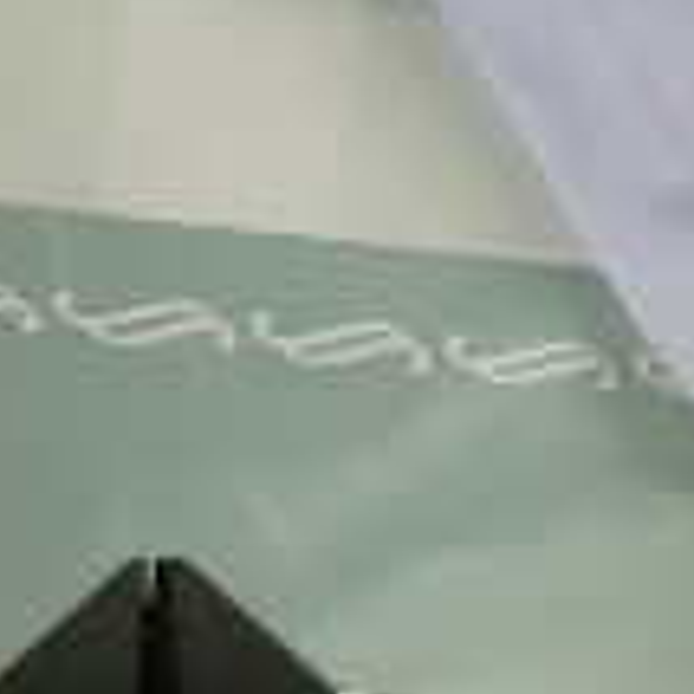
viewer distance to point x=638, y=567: 0.313 m
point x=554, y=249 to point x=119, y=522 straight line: 0.098 m
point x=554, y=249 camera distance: 0.281 m
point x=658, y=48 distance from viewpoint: 0.268 m
